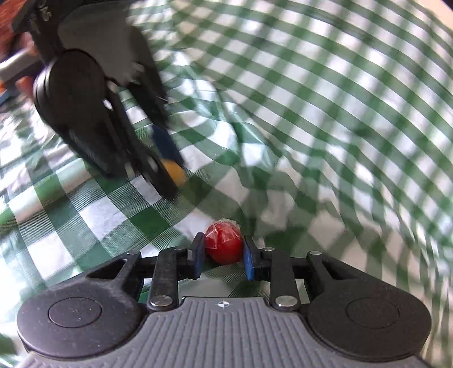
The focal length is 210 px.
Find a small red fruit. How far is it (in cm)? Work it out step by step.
Position in the image: (224, 246)
Edge pixels: (219, 220), (228, 264)
Size in the image = √((228 − 219)² + (264 − 220)²) = 45 px
True size ≈ 2.8 cm
Distance = focal length × true size ÷ size in the image = 210 × 2.8 ÷ 45 = 13.1 cm
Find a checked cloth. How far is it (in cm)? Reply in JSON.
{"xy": [339, 113], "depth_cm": 31.2}
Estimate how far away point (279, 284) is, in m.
0.067
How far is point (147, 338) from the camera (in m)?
0.040
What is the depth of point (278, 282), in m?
0.068
